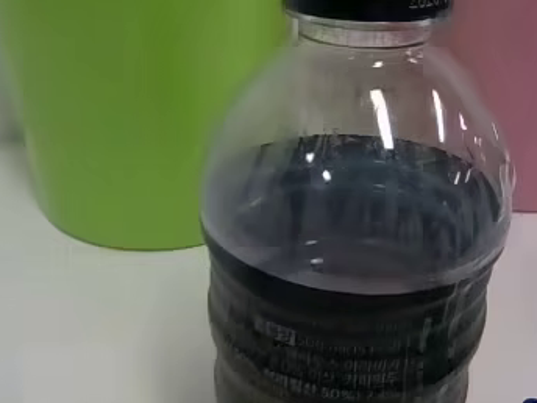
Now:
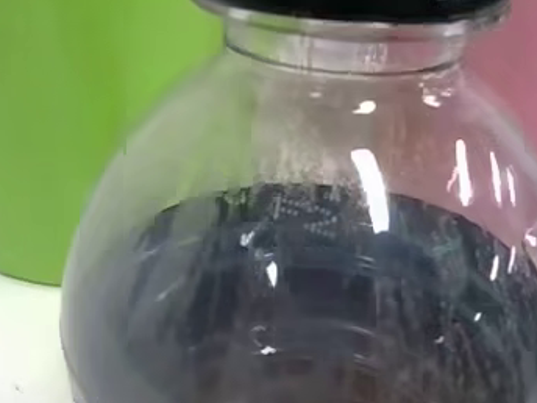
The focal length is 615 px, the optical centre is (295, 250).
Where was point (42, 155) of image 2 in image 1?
[127, 141]
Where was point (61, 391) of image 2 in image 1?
[145, 328]
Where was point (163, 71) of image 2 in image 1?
[222, 72]
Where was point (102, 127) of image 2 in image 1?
[174, 118]
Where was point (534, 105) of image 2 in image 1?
[530, 95]
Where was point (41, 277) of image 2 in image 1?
[120, 244]
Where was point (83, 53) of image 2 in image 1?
[162, 59]
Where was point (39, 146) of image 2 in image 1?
[124, 134]
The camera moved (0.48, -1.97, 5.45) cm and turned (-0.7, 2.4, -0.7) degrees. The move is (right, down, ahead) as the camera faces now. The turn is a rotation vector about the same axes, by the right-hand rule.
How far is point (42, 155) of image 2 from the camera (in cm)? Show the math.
In image 1: (127, 141)
Lens distortion: small
Corrected for the turn = (127, 141) rotated by (0.7, -2.4, 0.7) degrees = (100, 130)
Parallax in x = 100 - 42 = 58 px
Pixels from centre = 100 - 295 = -195 px
Depth = (focal length * move right - pixels from centre * move ahead) / parallax = (615 * 0.48 - (-195) * 5.45) / 58 = (295.2 - (-1062.75)) / 58 = 1357.95 / 58 = 23.4 cm
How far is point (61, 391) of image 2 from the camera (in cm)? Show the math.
In image 1: (145, 328)
Lens distortion: small
Corrected for the turn = (145, 328) rotated by (0.7, -2.4, 0.7) degrees = (117, 319)
Parallax in y = 319 - 391 = -72 px
Pixels from centre = 319 - 250 = 69 px
Depth = (focal length * move down - pixels from centre * move ahead) / parallax = (615 * (-1.97) - 69 * 5.45) / (-72) = (-1211.55 - 376.05) / (-72) = -1587.6 / (-72) = 22.0 cm
